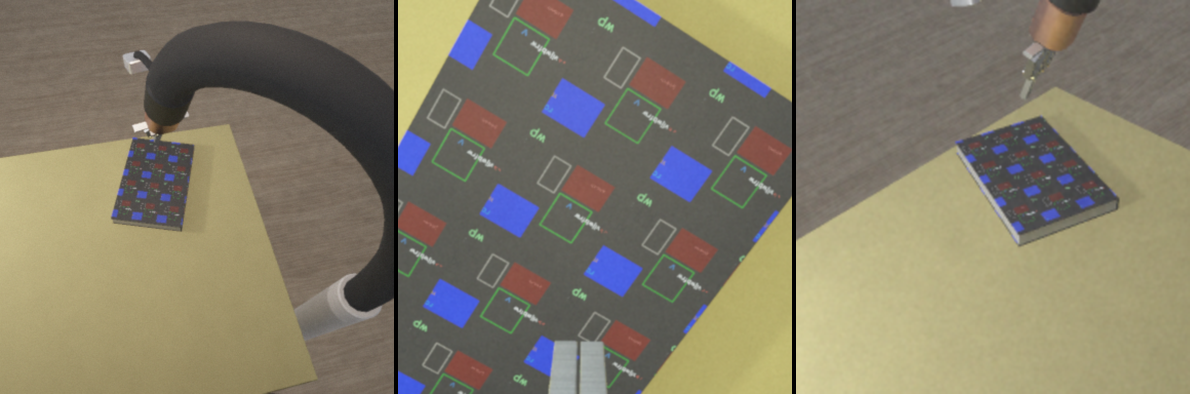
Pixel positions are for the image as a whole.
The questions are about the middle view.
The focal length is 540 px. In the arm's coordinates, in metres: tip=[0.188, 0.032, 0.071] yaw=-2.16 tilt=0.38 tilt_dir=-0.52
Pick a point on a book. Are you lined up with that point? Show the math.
Book: at (554, 202)
Where the gripper would land: (589, 201)
Gap right in the image ≈ -0.015 m
Gap up in the image ≈ -0.001 m
Image right, in the arm's axes = (cos(yaw), sin(yaw)) = (cos(-2.16), sin(-2.16)) = (-0.556, -0.831)
Image up, in the arm's axes = (-sin(yaw), cos(yaw)) = (0.831, -0.556)
Move = gap right × image right + gap up × image up = -0.015 × (-0.556, -0.831) + (-0.001) × (0.831, -0.556) = (0.008, 0.013) m
Goal = tip + move = (0.188, 0.032) + (0.008, 0.013) = (0.196, 0.045) m
Length of the move = √(0.008² + 0.013²) = 0.015 m
Lined up (within 0.02 m)? 0.015 < 0.02, so yes
